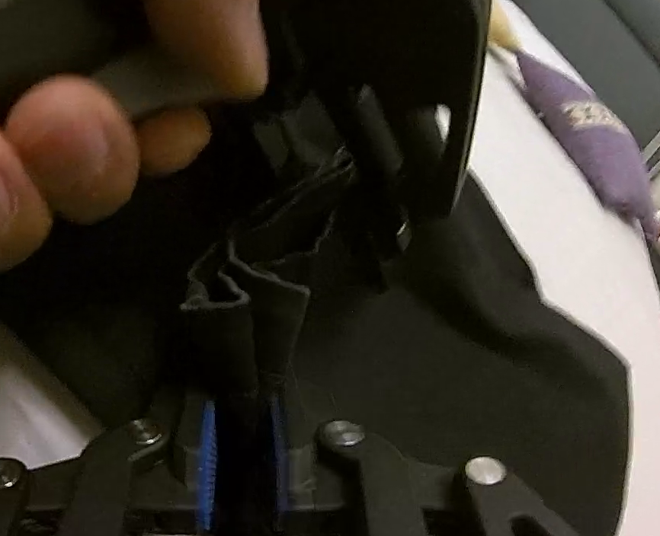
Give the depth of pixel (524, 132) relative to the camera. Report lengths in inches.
29.2 inches.
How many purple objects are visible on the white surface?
One
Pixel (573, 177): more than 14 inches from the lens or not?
Yes.
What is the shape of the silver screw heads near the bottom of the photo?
Round
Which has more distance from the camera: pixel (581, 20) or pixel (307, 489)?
Pixel (581, 20).
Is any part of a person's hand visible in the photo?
Yes, a person's fingers are visible in the photo.
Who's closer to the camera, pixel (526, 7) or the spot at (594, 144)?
The spot at (594, 144).
